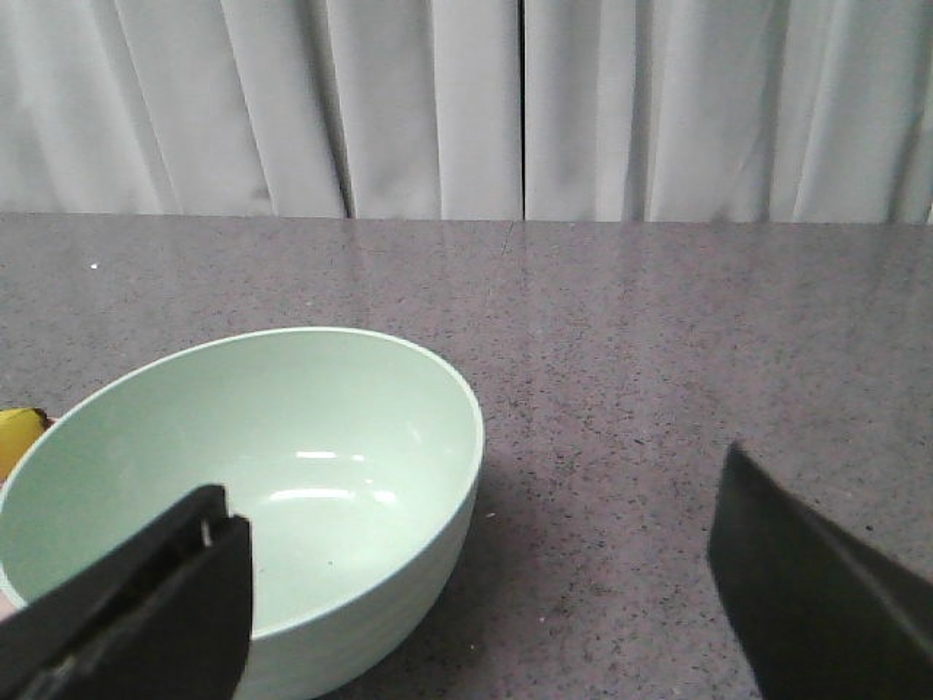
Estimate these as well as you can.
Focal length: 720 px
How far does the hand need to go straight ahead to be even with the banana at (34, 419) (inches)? Around 11.4 inches.
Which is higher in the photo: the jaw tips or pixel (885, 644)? The jaw tips.
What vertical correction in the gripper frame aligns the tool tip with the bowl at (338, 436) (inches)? 5.0 inches down.
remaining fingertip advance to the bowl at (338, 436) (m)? Around 0.262 metres.
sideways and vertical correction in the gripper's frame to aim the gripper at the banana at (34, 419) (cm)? 26.1 centimetres left and 13.0 centimetres down.
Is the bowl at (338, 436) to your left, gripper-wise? Yes.
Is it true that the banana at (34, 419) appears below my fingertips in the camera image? No.
